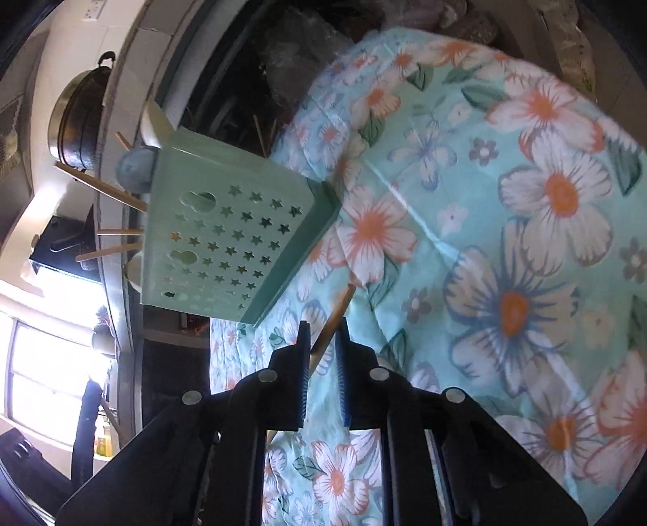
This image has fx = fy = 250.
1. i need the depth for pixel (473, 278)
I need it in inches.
3.8 inches
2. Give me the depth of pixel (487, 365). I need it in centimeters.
8.1 centimeters
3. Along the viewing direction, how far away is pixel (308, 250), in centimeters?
19.7 centimeters
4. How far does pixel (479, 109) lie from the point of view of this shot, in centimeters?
10.3 centimeters
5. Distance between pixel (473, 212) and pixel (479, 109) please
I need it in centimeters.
6.9 centimeters
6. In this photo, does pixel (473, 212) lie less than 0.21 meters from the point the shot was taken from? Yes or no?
yes
